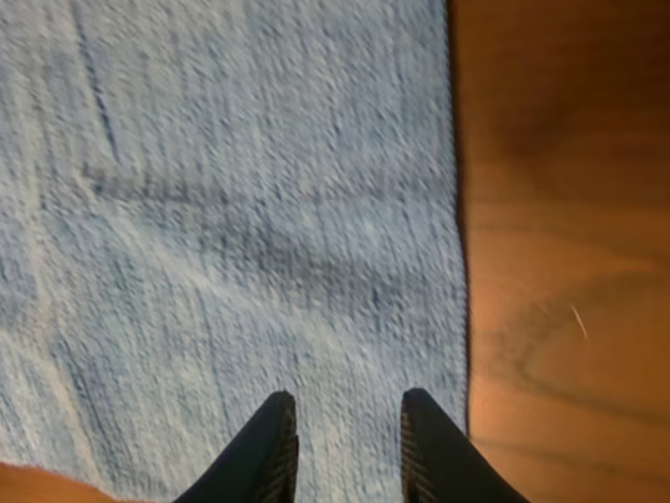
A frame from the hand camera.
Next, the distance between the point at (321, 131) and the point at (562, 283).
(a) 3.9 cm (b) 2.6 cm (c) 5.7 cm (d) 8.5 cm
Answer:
d
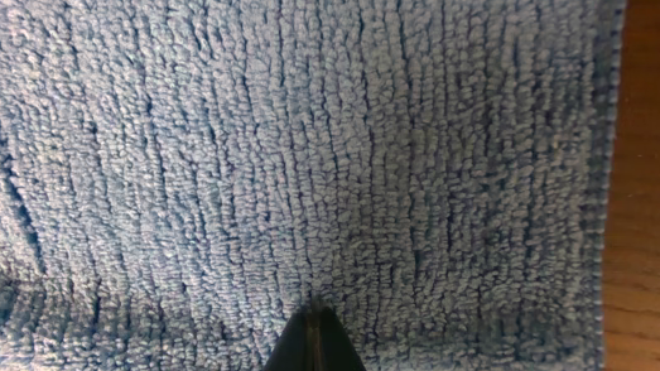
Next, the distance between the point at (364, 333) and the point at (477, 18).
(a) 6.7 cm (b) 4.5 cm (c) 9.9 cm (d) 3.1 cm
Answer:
a
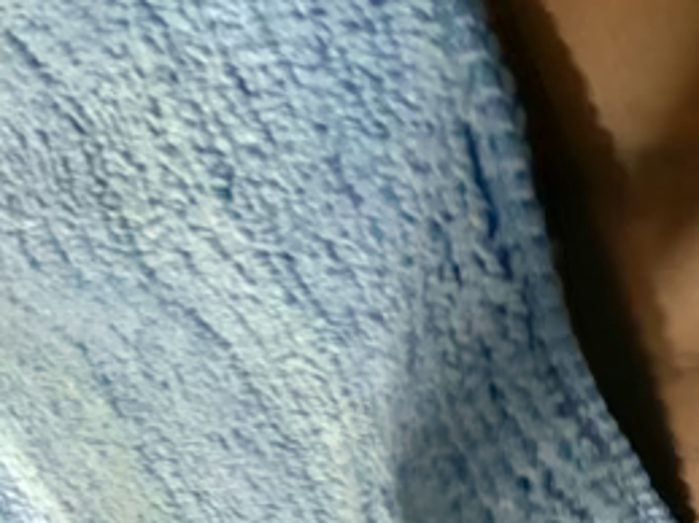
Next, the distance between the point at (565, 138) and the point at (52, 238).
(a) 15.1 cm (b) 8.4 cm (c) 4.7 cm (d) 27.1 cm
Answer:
b
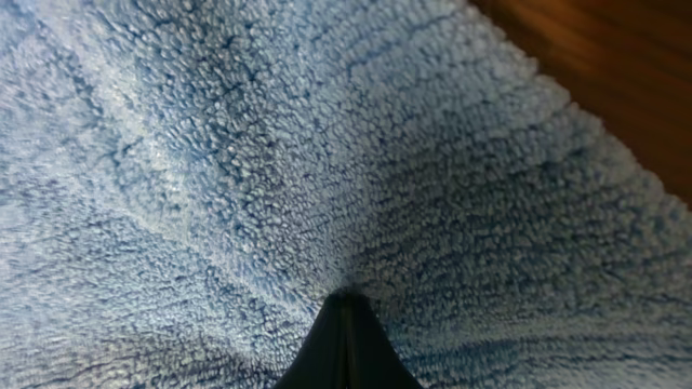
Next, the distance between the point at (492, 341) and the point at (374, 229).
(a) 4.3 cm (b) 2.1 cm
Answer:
a
